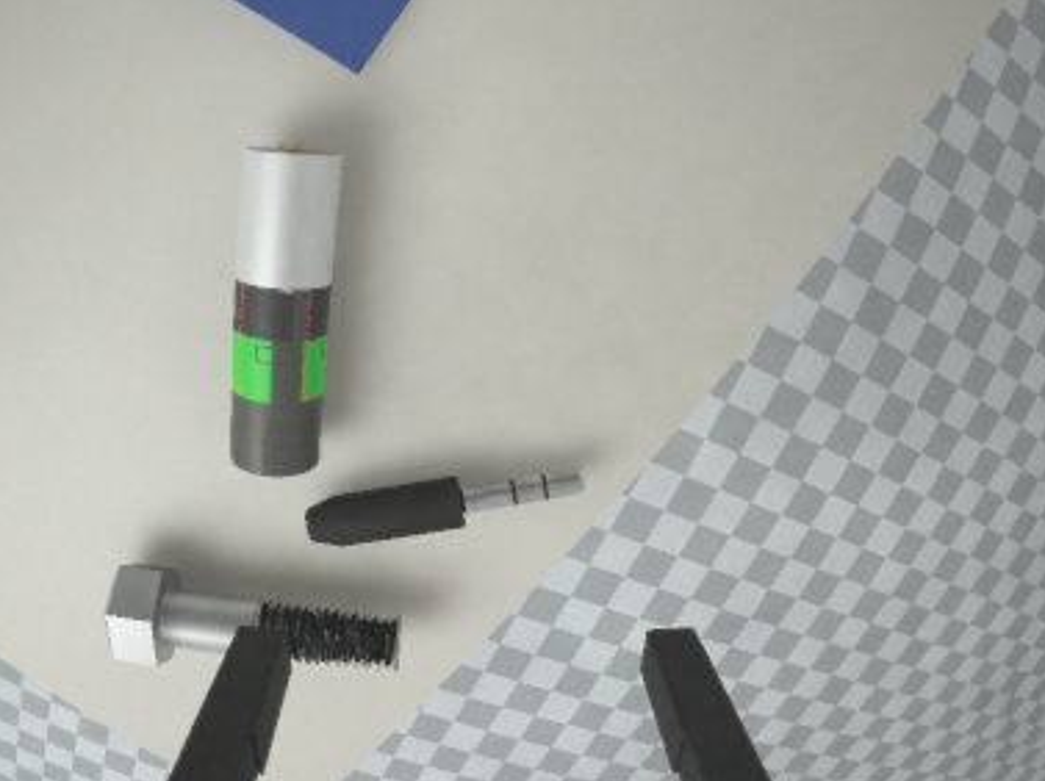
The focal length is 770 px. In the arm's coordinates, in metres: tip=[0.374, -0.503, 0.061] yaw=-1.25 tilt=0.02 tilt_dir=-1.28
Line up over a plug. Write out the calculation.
Plug: pixel (425, 508)
Spot straight below the gripper: (460, 528)
Error right in the picture ≈ -0.009 m
Error up in the picture ≈ 0.012 m
Picture right, in the arm's axes = (cos(yaw), sin(yaw)) = (cos(-1.25), sin(-1.25)) = (0.315, -0.949)
Picture up, in the arm's axes = (-sin(yaw), cos(yaw)) = (0.949, 0.315)
Move = error right × picture right + error up × picture up = -0.009 × (0.315, -0.949) + 0.012 × (0.949, 0.315) = (0.009, 0.012) m
New position = tip + move = (0.374, -0.503) + (0.009, 0.012) = (0.383, -0.491) m
Length of the move = √(0.009² + 0.012²) = 0.015 m
Lined up before moving (within 0.02 m)? 0.015 < 0.02, so yes
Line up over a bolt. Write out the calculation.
Bolt: pixel (212, 621)
Spot straight below the gripper: (460, 528)
Error right in the picture ≈ -0.063 m
Error up in the picture ≈ -0.018 m
Picture right, in the arm's axes = (cos(yaw), sin(yaw)) = (cos(-1.25), sin(-1.25)) = (0.315, -0.949)
Picture up, in the arm's axes = (-sin(yaw), cos(yaw)) = (0.949, 0.315)
Move = error right × picture right + error up × picture up = -0.063 × (0.315, -0.949) + (-0.018) × (0.949, 0.315) = (-0.037, 0.054) m
New position = tip + move = (0.374, -0.503) + (-0.037, 0.054) = (0.337, -0.449) m
Length of the move = √((-0.037)² + 0.054²) = 0.065 m
Lined up before moving (within 0.02 m)? 0.065 ≥ 0.02, so no
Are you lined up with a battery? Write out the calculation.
Battery: pixel (281, 306)
Spot straight below the gripper: (460, 528)
Error right in the picture ≈ -0.037 m
Error up in the picture ≈ 0.063 m
Picture right, in the arm's axes = (cos(yaw), sin(yaw)) = (cos(-1.25), sin(-1.25)) = (0.315, -0.949)
Picture up, in the arm's axes = (-sin(yaw), cos(yaw)) = (0.949, 0.315)
Move = error right × picture right + error up × picture up = -0.037 × (0.315, -0.949) + 0.063 × (0.949, 0.315) = (0.048, 0.055) m
New position = tip + move = (0.374, -0.503) + (0.048, 0.055) = (0.422, -0.448) m
Length of the move = √(0.048² + 0.055²) = 0.073 m
Lined up (within 0.02 m)? 0.073 ≥ 0.02, so no
